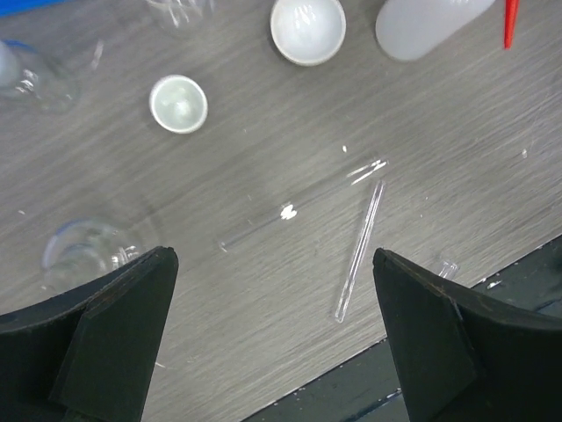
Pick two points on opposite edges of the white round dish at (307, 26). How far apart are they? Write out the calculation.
True size: about 6.3 cm
Edge pixels: (271, 32), (344, 32)
Size in pixels = 344 - 271 = 73 px
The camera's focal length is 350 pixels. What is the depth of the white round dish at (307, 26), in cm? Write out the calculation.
Distance = focal length * true size / size in pixels = 350 * 6.3 / 73 = 30.2 cm
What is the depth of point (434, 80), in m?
0.331
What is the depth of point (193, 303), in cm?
33.5
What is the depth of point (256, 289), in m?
0.338
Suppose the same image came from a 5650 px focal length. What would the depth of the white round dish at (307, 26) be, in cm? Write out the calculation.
Distance = focal length * true size / size in pixels = 5650 * 6.3 / 73 = 487.6 cm
